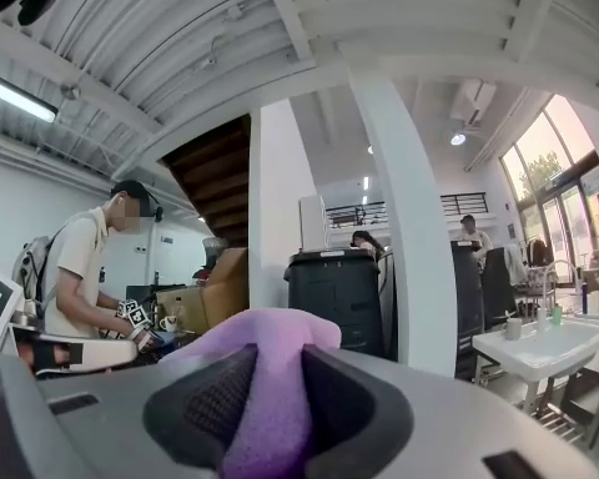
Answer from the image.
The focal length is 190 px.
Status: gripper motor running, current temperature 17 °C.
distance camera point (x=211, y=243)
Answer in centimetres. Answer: 235.6
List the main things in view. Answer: Gripper, purple item, people, cardboard box, black bins, sink, pillar, windows
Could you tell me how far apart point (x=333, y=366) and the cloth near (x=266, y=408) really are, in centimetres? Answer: 4.9
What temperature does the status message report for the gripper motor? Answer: 17 °C
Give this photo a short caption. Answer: Gripper holding something purple in a workshop
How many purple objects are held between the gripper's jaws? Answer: One
